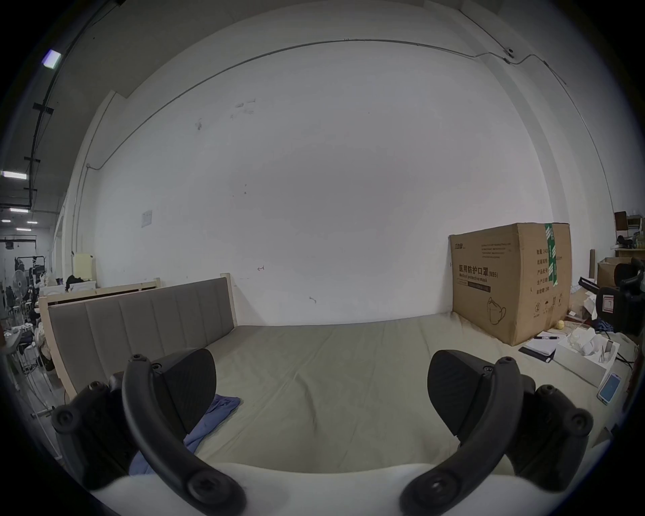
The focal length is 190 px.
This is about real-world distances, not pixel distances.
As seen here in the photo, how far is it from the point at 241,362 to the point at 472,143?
2033 millimetres

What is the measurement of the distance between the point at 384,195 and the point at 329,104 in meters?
0.85

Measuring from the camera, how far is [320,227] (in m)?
1.17

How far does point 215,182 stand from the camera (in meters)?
1.29

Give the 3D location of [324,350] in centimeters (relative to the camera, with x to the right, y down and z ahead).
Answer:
(0.8, 41.7, 80.7)

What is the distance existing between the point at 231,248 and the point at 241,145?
0.83 meters

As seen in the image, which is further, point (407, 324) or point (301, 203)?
point (301, 203)

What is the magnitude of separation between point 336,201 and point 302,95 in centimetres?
100.2

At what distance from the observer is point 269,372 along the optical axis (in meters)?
0.63

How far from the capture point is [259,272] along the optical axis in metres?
1.24

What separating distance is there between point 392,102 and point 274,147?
973 millimetres

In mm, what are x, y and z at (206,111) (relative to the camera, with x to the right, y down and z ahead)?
(-1180, -1495, 1313)

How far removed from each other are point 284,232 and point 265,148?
2.185ft

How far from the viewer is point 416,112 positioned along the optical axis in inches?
41.24

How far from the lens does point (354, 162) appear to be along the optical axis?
3.718 ft

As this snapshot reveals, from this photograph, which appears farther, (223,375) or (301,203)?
(301,203)

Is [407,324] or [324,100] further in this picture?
[324,100]

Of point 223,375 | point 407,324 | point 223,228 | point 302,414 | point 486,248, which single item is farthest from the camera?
point 223,228

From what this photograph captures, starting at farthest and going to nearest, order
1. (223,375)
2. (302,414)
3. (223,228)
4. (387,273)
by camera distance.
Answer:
(223,228), (387,273), (223,375), (302,414)

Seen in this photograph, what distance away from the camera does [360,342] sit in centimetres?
84.6

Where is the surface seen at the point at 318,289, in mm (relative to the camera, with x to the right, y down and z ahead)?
(-25, 192, 1183)

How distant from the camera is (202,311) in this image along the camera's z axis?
91.4 cm

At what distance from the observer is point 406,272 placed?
1105mm
